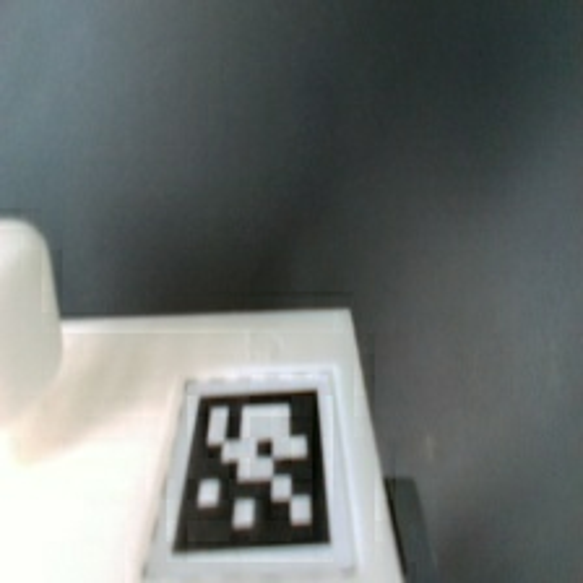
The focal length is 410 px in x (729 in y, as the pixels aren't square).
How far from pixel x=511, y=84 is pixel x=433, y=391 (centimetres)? 5.2 cm
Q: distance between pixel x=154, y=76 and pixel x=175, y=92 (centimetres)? 0.6 cm
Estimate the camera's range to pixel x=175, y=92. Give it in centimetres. 11.1 cm
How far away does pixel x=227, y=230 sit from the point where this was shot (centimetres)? 11.7 cm
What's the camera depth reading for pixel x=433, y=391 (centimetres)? 12.3 cm
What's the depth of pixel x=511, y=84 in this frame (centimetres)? 10.3 cm
